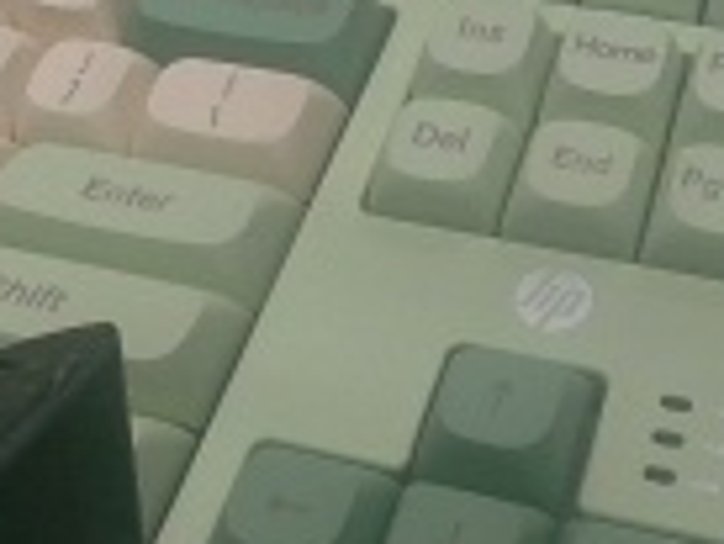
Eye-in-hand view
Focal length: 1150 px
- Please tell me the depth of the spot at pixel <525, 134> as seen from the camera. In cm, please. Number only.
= 16.2
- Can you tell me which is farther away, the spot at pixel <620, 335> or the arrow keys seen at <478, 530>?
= spot at pixel <620, 335>
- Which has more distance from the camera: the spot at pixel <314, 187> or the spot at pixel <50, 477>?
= spot at pixel <314, 187>
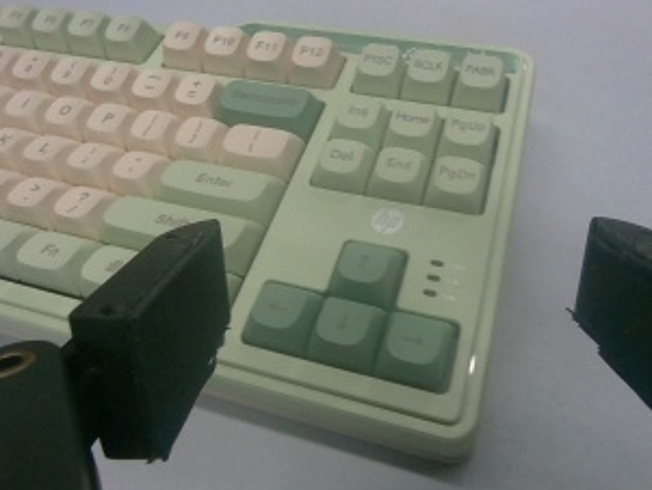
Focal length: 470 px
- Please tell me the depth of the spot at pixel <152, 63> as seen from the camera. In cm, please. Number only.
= 20.6
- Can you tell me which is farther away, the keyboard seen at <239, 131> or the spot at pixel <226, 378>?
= keyboard seen at <239, 131>
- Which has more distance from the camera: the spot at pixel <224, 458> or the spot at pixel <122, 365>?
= spot at pixel <224, 458>
